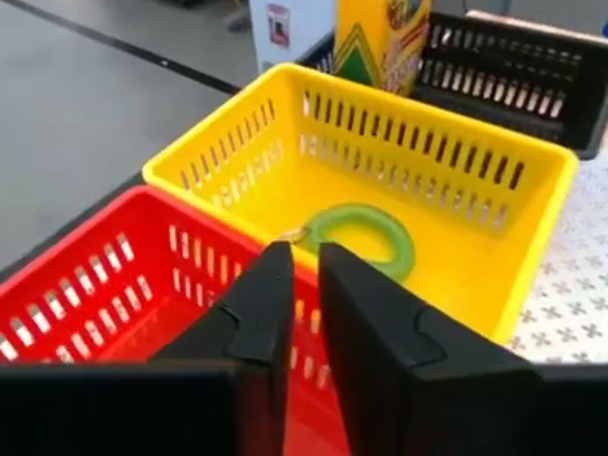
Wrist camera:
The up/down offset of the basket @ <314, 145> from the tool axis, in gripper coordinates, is 0.024 m down.
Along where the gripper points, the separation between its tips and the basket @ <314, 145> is 0.183 m.
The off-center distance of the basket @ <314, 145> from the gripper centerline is 0.019 m right.
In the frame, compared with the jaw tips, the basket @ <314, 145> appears higher.
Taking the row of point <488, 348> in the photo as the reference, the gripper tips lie above it.
